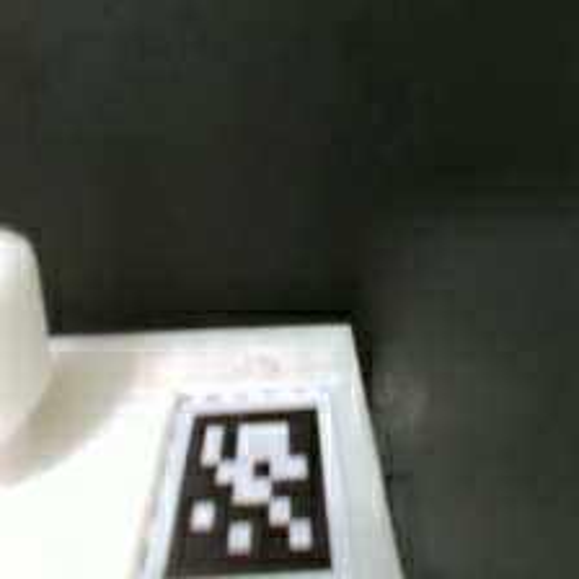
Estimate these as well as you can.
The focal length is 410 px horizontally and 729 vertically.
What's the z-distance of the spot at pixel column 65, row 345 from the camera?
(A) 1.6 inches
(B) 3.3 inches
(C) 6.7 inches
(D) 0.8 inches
B
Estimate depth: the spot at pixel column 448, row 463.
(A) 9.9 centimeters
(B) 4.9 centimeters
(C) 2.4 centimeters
A
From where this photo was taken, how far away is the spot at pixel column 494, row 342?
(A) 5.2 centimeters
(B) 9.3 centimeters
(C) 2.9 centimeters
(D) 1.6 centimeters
B
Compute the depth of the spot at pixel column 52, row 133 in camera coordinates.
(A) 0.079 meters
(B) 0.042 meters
A
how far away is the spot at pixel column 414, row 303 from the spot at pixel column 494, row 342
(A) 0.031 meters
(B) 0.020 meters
B
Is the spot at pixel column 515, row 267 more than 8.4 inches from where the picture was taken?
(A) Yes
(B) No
B
